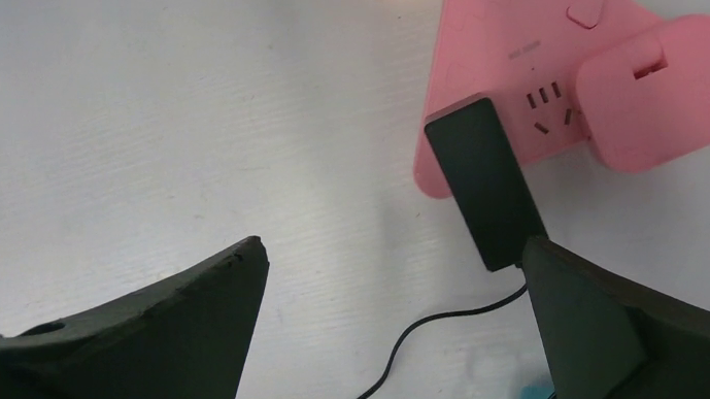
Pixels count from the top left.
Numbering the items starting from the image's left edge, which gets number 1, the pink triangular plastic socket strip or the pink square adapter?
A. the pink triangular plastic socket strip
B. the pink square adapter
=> A. the pink triangular plastic socket strip
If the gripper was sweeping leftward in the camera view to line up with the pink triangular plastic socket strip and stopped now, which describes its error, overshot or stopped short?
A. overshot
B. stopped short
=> A. overshot
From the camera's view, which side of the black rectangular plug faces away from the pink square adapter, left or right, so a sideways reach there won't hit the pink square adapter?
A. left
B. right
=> A. left
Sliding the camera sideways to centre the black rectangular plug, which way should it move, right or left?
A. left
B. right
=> B. right
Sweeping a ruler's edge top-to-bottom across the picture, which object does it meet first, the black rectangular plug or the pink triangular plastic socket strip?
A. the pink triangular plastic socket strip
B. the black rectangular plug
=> A. the pink triangular plastic socket strip
